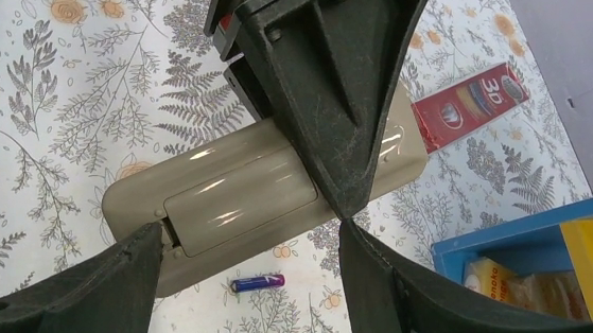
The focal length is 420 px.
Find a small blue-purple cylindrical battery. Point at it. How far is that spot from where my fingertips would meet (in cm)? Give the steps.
Where the fingertips would meet: at (250, 232), depth ~ 14.9 cm
Small blue-purple cylindrical battery: at (271, 280), depth ~ 33.9 cm
Ahead = object depth - fingertip depth = 33.9 - 14.9 = 19.0 cm
Right of the fingertips ~ 1.5 cm
Down from the fingertips ~ 6.4 cm
Distance = sqrt(ahead**2 + right**2 + down**2) = sqrt(19.0**2 + 1.5**2 + 6.4**2) = 20.1 cm
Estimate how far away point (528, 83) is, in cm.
59.0
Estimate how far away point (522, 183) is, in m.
0.509
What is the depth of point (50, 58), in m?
0.347
